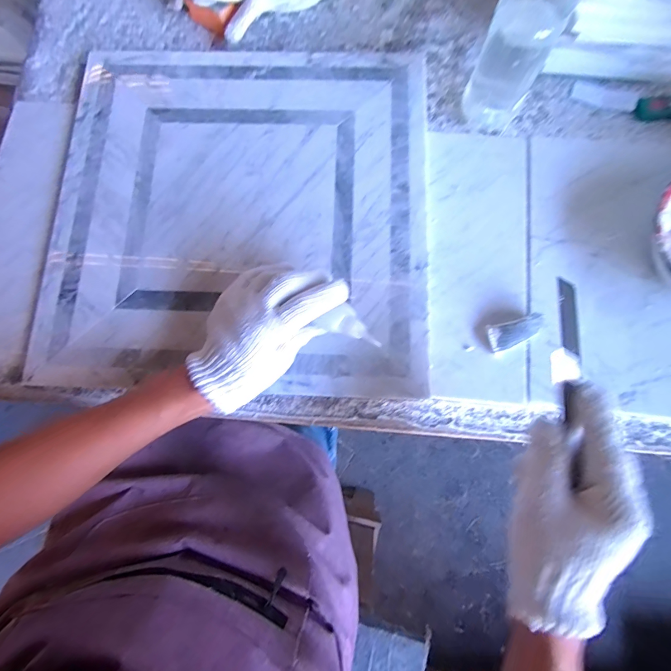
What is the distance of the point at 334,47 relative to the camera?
17.82 inches

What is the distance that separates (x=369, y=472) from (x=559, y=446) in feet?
3.030

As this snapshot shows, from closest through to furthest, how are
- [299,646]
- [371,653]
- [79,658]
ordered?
[79,658] → [299,646] → [371,653]

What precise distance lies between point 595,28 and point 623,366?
349 millimetres

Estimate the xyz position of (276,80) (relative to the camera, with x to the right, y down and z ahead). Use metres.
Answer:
(-0.069, -0.298, 0.420)

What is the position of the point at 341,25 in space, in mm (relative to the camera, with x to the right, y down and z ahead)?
(8, -398, 460)

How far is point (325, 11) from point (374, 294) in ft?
1.296

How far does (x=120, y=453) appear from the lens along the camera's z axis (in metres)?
0.284

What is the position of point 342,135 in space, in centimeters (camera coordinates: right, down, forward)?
(0.7, -22.3, 40.0)

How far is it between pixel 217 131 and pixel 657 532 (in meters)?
1.574

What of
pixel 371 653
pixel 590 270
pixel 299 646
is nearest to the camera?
pixel 299 646

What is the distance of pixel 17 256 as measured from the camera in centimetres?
39.3

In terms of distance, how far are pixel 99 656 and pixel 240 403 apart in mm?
201

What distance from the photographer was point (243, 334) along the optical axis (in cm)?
28.6

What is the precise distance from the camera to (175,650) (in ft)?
0.890

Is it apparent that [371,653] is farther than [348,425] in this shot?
Yes

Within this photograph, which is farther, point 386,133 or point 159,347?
point 386,133

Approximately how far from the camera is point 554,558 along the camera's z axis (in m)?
0.216

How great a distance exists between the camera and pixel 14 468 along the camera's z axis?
0.811 feet

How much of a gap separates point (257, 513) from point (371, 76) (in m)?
0.523

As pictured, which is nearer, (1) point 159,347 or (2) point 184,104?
(1) point 159,347

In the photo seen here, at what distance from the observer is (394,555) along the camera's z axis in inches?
41.37

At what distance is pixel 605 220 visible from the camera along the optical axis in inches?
15.32
